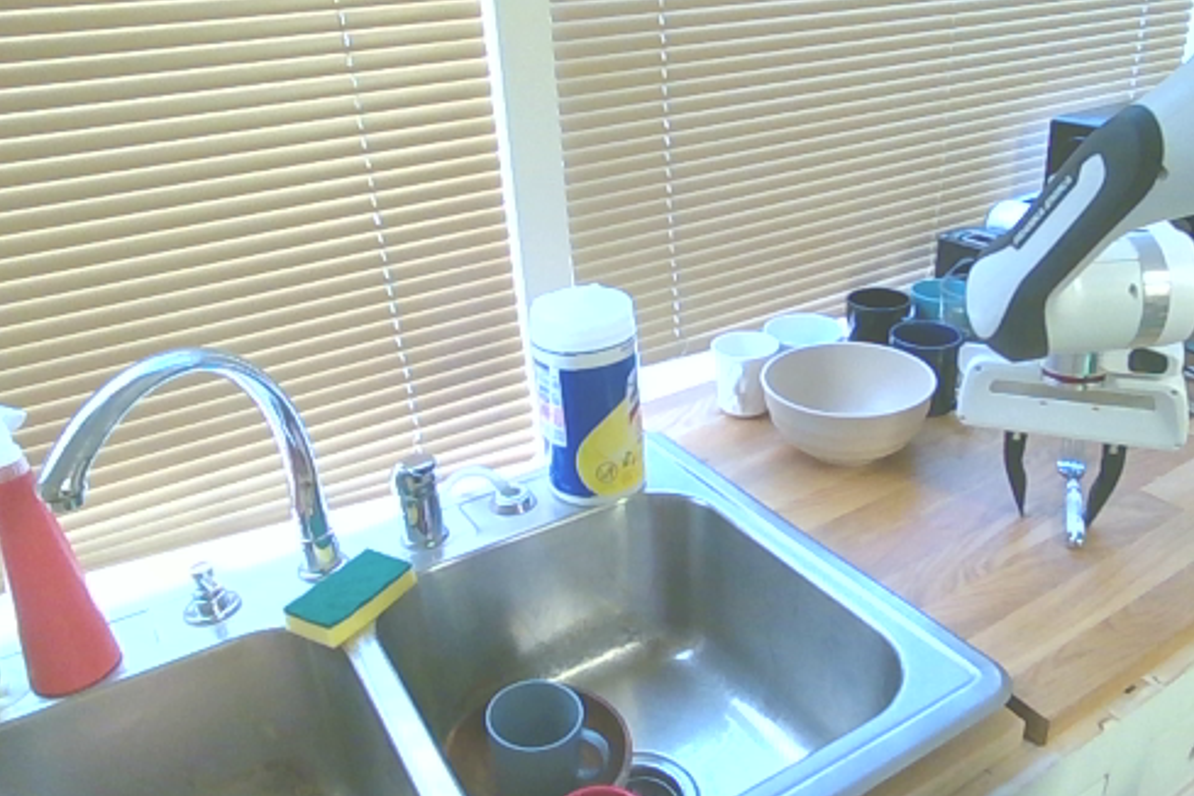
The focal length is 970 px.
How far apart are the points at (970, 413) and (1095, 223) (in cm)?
34.3
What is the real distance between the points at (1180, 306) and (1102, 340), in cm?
5.8
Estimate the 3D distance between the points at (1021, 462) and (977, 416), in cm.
6.5
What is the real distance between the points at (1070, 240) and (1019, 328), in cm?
9.8
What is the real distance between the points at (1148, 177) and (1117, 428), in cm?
36.7
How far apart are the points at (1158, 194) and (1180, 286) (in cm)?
16.7
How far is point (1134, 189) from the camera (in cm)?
58.8
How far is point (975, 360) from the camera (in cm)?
90.8
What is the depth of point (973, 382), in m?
0.916
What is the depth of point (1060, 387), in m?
0.886
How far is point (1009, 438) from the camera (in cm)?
93.2
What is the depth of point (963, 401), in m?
0.928
